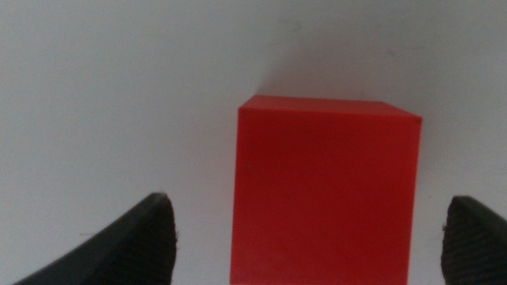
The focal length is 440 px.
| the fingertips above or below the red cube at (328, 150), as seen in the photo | below |
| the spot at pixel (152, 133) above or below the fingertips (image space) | above |
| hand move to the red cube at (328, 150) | 0.2 inches to the right, 0.6 inches up, 0.5 inches forward |
